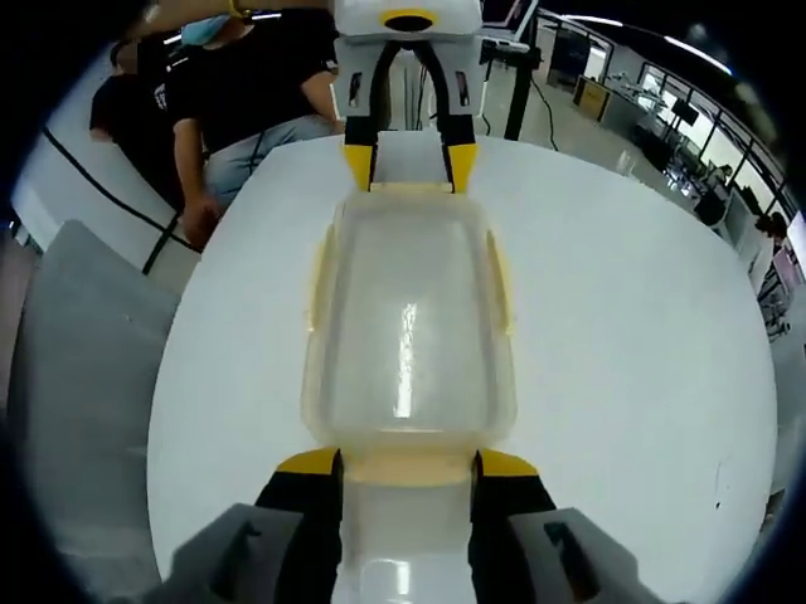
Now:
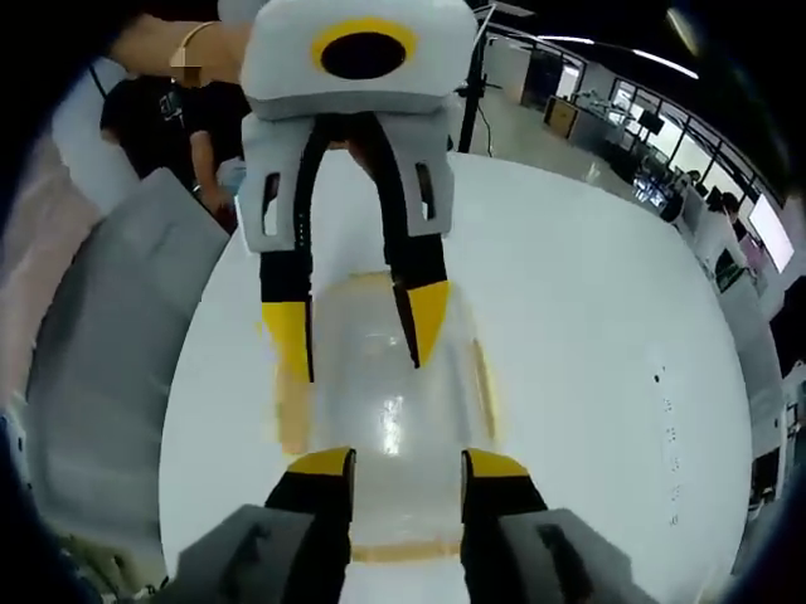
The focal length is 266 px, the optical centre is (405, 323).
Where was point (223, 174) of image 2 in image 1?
[212, 169]
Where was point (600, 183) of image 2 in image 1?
[635, 174]
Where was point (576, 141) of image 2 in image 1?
[608, 124]
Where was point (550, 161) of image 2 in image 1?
[583, 145]
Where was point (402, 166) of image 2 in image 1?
moved
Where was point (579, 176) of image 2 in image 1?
[612, 165]
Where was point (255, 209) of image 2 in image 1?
moved
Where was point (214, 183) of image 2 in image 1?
[199, 180]
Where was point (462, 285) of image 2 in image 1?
[557, 447]
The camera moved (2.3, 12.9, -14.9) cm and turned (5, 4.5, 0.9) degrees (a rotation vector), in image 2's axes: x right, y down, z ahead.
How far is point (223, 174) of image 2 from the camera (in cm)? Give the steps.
In image 1: (212, 169)
Lens distortion: too large to triangulate
Depth by eye ≈ 67.5 cm
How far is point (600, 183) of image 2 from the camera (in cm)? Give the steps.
In image 1: (635, 174)
Lens distortion: too large to triangulate
Depth by eye ≈ 230.3 cm
